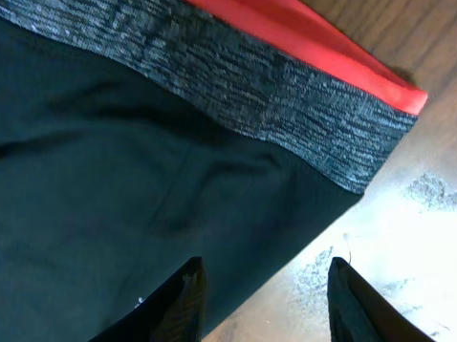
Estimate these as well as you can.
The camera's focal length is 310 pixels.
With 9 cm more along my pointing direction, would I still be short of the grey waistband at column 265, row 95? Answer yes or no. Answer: no
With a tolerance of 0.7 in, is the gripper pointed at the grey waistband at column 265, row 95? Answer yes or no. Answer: no
